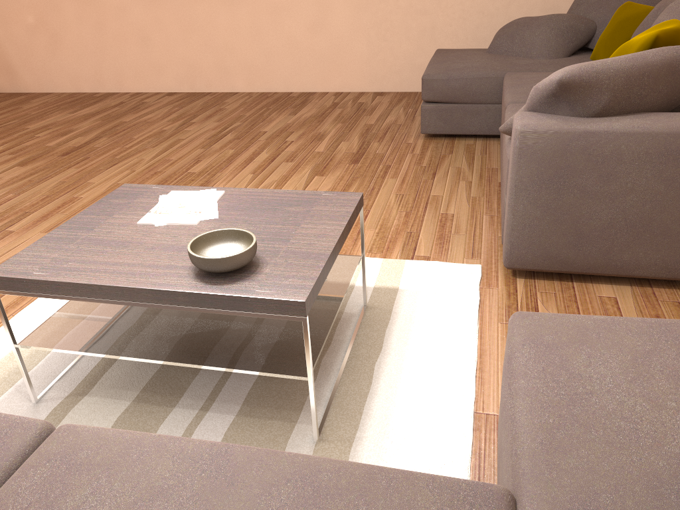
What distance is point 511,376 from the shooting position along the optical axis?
4.65 ft

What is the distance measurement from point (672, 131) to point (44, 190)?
4.00 meters

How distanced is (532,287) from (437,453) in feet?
3.83

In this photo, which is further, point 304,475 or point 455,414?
point 455,414

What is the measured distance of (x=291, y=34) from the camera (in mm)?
6619

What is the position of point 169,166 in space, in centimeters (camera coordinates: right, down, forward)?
(-136, -70, 467)

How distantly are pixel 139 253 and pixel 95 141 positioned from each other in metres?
3.89

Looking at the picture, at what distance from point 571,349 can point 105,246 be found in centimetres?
157

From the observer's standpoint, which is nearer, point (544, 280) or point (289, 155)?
point (544, 280)

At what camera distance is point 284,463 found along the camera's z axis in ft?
3.82

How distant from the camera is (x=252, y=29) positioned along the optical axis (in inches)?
264

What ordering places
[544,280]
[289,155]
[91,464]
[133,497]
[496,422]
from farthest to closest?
[289,155], [544,280], [496,422], [91,464], [133,497]

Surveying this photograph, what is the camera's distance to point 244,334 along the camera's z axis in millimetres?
2073

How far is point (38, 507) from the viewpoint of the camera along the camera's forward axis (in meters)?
1.09

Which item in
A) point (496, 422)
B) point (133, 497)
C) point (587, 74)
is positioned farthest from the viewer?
point (587, 74)

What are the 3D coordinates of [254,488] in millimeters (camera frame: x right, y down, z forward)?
(-160, 435, 1098)

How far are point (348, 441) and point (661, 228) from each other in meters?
1.65

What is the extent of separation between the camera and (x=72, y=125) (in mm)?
6021

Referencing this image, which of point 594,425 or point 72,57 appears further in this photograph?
point 72,57

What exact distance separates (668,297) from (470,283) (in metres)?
0.86

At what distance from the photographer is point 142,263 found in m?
1.96

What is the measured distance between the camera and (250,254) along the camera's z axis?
1.85 meters

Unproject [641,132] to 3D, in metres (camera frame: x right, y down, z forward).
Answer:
(1.22, -0.50, 2.39)
